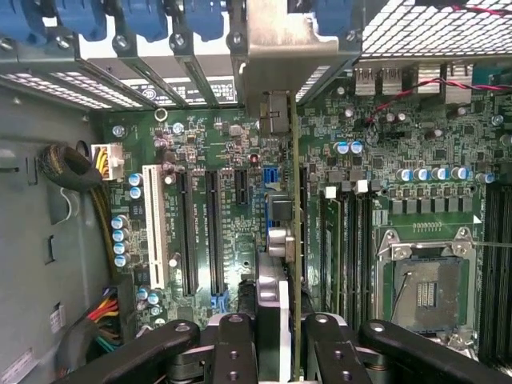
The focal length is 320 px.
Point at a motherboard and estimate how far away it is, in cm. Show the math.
Location: (395, 180)
Endpoints: (110, 193), (485, 219)
Size in the image = sqrt((485 - 110)^2 + (219 - 193)^2) = 376 px
Real size: about 27.5 cm
Depth = focal length * real size / size in the image = 320 * 27.5 / 376 = 23.4 cm
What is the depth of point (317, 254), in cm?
23.1
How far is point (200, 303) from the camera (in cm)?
23.3
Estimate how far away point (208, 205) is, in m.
0.219
